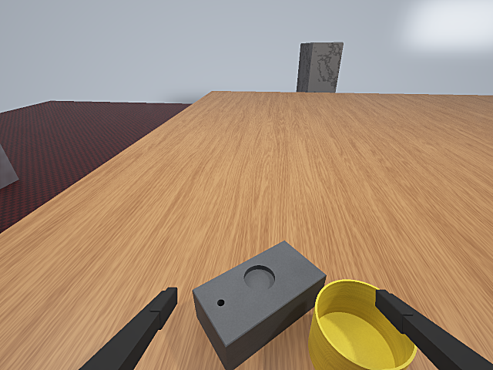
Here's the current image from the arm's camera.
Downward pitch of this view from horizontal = 30 deg
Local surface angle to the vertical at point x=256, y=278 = 90 deg
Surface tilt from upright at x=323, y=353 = 1 deg
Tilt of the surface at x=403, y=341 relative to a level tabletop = 89 deg
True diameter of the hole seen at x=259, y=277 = 0.8 inches
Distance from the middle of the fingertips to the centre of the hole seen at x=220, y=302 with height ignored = 1.2 inches
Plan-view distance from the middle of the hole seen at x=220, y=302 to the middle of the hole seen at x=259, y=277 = 1.1 inches
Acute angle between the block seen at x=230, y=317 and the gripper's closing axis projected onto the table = 37 deg
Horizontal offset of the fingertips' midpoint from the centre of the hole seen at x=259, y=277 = 1.0 inches
